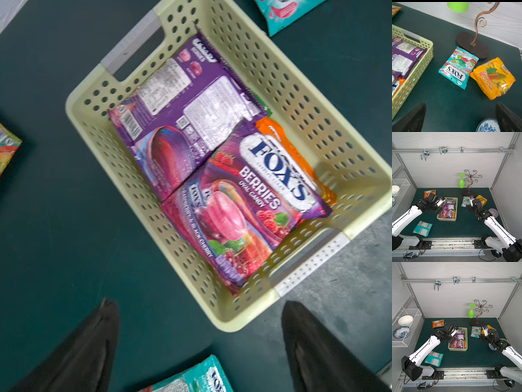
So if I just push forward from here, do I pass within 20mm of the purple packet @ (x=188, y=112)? Nope
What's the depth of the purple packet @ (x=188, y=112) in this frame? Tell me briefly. Looks like 257mm.
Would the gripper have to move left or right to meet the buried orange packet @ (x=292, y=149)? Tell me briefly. Hmm, right.
